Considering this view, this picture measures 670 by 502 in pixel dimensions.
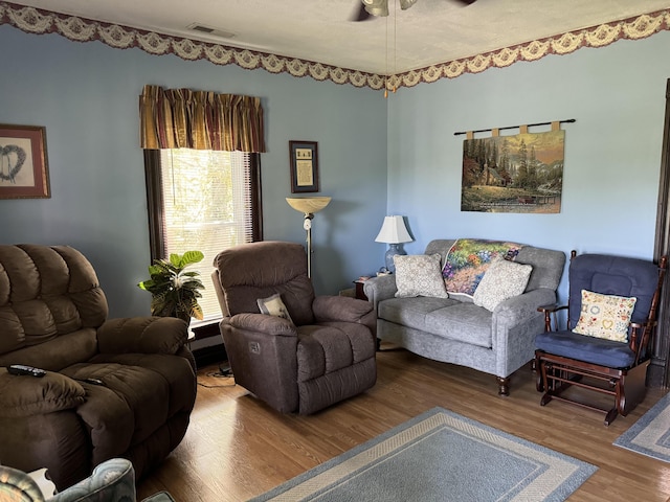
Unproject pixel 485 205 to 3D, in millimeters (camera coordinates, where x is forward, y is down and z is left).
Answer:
(4504, -421, -1389)

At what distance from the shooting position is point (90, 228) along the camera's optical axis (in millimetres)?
3439

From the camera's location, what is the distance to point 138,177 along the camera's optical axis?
3.64m

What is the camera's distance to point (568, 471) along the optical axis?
2535 millimetres

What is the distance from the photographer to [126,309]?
3646 millimetres

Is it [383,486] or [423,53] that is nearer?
[383,486]

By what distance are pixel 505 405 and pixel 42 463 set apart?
8.96 ft

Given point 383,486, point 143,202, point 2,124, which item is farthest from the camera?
point 143,202

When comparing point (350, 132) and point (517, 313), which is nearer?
point (517, 313)

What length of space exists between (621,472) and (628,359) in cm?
75

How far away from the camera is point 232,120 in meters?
4.02

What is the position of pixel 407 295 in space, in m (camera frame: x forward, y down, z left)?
(4.29, 0.39, -0.64)

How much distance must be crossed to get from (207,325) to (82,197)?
4.63 ft

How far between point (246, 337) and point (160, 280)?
78 centimetres

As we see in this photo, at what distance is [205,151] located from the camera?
157 inches

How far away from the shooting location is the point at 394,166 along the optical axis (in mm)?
5289

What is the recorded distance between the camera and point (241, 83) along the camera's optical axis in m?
4.11

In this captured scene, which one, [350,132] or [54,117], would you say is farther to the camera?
[350,132]

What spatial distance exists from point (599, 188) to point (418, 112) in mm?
1942

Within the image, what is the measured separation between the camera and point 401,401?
3.42 m

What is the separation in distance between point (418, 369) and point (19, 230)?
3073 mm

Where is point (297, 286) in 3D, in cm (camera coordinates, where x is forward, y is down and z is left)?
(387, 28, 30)

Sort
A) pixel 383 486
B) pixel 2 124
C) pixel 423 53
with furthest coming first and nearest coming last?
pixel 423 53
pixel 2 124
pixel 383 486
